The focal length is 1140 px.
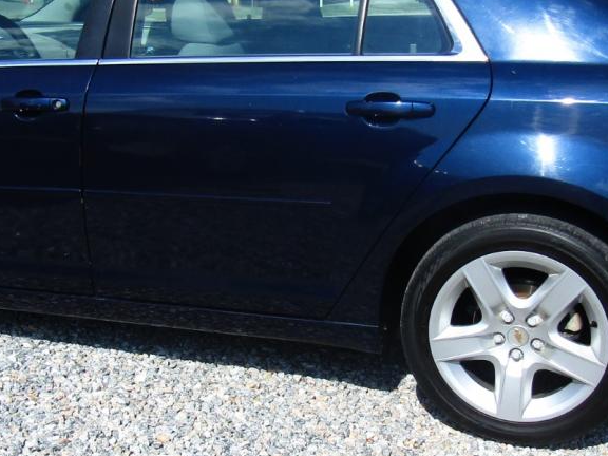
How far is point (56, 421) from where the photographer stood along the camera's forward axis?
12.7ft

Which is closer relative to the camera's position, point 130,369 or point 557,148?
point 557,148

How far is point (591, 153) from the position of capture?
345 cm

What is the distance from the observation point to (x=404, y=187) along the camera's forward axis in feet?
12.0

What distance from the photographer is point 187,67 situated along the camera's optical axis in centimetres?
398

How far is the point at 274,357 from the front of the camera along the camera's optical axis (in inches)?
178

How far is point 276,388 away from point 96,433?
0.72 meters

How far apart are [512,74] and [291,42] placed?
771 millimetres

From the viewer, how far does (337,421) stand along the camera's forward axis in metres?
3.92

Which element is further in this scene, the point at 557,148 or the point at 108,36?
the point at 108,36

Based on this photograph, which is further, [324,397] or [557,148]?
[324,397]

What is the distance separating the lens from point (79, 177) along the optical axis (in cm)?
407

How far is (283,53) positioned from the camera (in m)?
3.88

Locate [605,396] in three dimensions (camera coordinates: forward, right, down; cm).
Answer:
(358, 94, 53)

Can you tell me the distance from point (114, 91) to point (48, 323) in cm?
128

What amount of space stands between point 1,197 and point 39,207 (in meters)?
0.16

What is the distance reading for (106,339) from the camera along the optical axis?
15.3 feet

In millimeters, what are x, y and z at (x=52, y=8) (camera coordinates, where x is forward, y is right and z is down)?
(4339, -955, -829)

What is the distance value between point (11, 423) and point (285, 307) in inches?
40.0

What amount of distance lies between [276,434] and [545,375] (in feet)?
2.99

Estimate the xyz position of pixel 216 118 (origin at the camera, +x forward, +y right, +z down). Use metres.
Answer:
(3.86, -0.29, -0.37)
